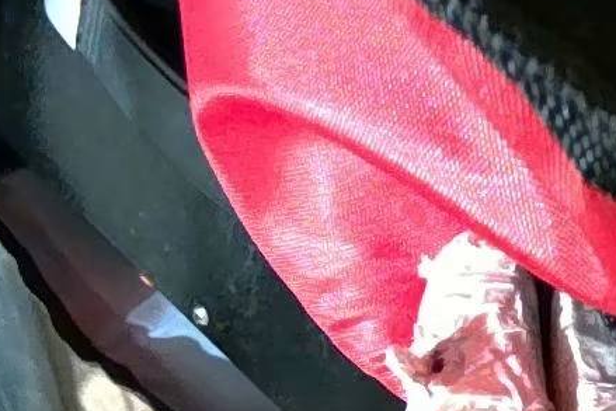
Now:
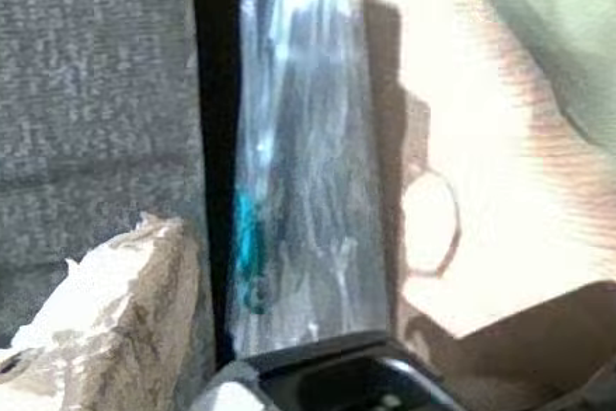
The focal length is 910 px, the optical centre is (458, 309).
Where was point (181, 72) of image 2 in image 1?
out of view
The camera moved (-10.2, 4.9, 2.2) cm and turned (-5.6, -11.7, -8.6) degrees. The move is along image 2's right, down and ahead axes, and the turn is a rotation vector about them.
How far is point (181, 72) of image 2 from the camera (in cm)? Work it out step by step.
Match in image 1: out of view, so can't triangulate
Estimated depth ~ 69.0 cm
